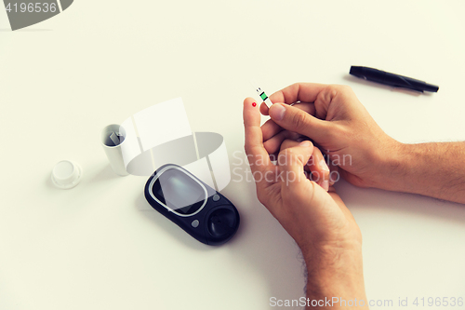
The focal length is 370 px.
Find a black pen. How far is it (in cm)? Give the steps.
Pixel: (391, 79)
Edge pixels: (351, 70), (437, 89)
Size in pixels = √((437 - 351)² + (89 - 70)²) = 88 px
True size ≈ 10.9 cm
Depth = focal length · true size / size in pixels = 370 · 10.9 / 88 = 45.8 cm
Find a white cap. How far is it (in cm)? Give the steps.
Pixel: (66, 174)
Edge pixels: (52, 181), (81, 168)
Size in pixels = √((81 - 52)² + (181 - 168)²) = 32 px
True size ≈ 3.2 cm
Depth = focal length · true size / size in pixels = 370 · 3.2 / 32 = 37.0 cm
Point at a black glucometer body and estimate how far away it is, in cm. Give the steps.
Pixel: (192, 205)
Edge pixels: (151, 176), (233, 234)
Size in pixels = √((233 - 151)² + (234 - 176)²) = 100 px
True size ≈ 9.9 cm
Depth = focal length · true size / size in pixels = 370 · 9.9 / 100 = 36.6 cm
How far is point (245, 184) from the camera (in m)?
0.391
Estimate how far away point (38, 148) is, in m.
0.399
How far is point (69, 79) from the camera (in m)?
0.446
